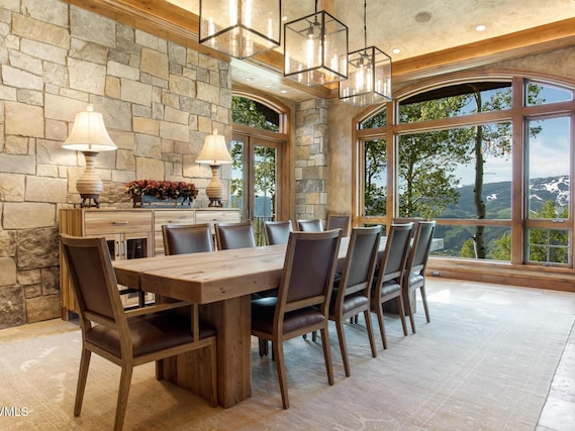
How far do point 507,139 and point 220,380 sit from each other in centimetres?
518

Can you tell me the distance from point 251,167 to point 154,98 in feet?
7.39

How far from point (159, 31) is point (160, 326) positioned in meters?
3.55

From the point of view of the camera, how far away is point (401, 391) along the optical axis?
2247 mm

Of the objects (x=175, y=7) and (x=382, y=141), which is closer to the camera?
(x=175, y=7)

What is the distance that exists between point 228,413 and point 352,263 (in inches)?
43.2

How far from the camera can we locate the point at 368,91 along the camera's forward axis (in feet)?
12.1

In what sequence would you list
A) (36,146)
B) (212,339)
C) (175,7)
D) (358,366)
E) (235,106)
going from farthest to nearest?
(235,106) → (175,7) → (36,146) → (358,366) → (212,339)

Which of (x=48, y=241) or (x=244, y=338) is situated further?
(x=48, y=241)

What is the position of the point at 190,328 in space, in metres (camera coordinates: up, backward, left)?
(-0.56, -1.99, 0.48)

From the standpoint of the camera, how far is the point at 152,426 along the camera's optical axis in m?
1.86

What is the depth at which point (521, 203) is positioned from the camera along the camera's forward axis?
5.34 m

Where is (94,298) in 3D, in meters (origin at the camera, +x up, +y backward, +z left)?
(-0.39, -1.87, 0.91)

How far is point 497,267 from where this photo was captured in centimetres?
547

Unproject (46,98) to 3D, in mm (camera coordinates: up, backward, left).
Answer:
(1058, -3582, 2173)

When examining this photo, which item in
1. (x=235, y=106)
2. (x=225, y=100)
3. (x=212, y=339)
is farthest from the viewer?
(x=235, y=106)

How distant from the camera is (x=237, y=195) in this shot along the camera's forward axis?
20.3ft

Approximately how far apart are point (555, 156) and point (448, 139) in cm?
137

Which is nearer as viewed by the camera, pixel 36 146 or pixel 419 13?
pixel 36 146

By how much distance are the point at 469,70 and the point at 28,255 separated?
577 cm

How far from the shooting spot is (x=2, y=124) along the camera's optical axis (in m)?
3.32

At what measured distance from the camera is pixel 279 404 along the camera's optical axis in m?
2.08

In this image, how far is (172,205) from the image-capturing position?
422cm
